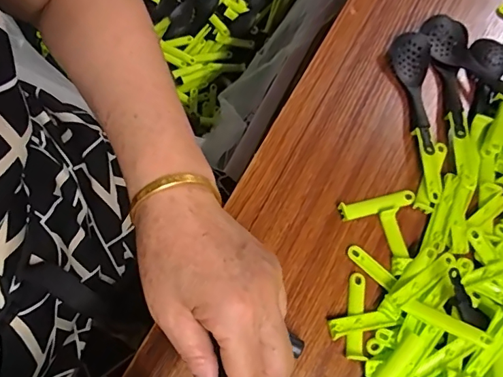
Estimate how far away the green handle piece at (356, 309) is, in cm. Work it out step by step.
Edges: (355, 272), (354, 361)
Actual span: about 7.8 cm
Span in pixels = sqrt((355 - 354)^2 + (361 - 272)^2) = 89 px
Focal length: about 460 px
Depth = focal length * actual span / span in pixels = 460 * 7.8 / 89 = 40.3 cm
